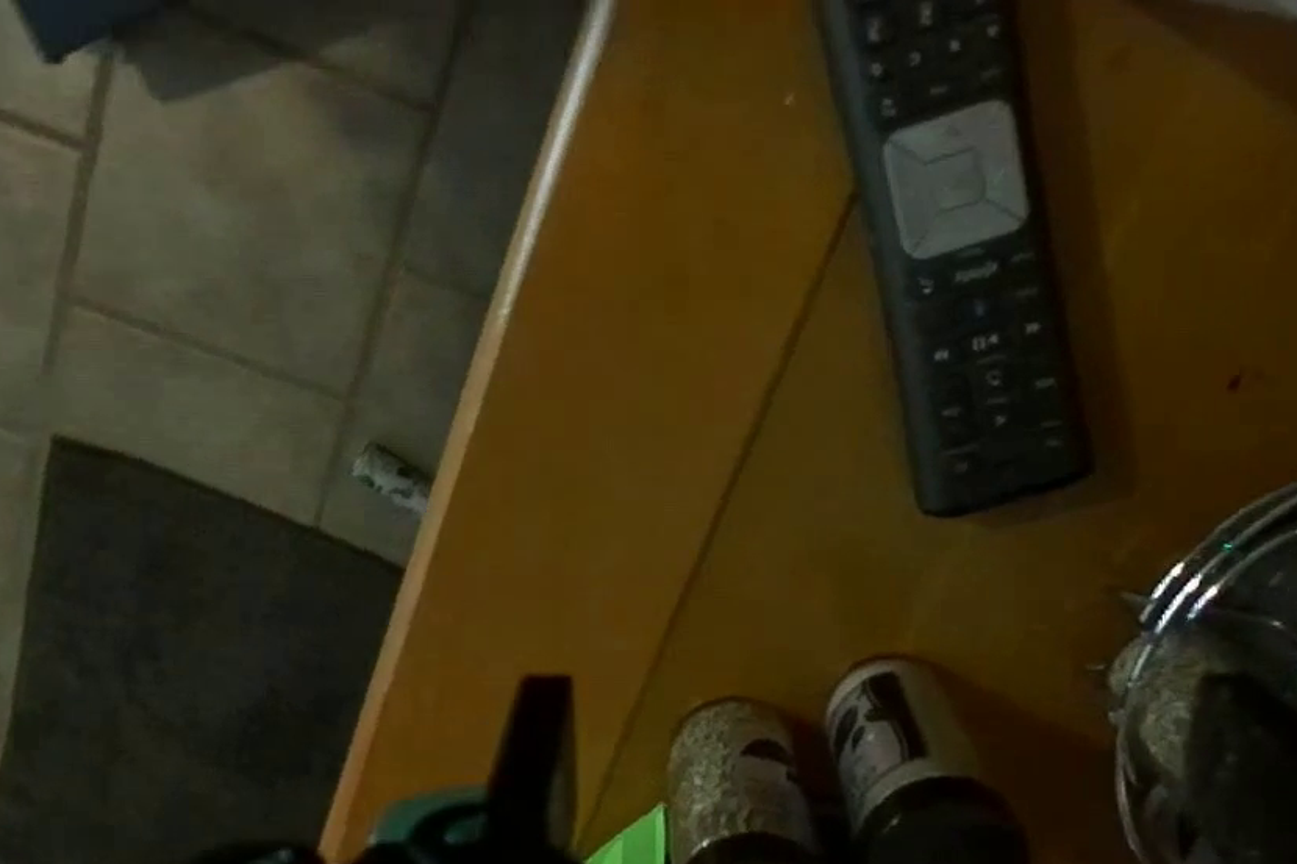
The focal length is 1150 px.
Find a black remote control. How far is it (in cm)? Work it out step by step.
Pixel: (924, 52)
Opposite edges: (875, 259), (1048, 231)
Size in pixels = √((1048 - 875)² + (259 - 231)²) = 175 px
Physical size ≈ 4.6 cm
Distance = focal length × physical size / size in pixels = 1150 × 4.6 / 175 = 30.2 cm
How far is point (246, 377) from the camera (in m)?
1.21
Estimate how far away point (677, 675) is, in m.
0.39
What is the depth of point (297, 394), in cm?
121.7
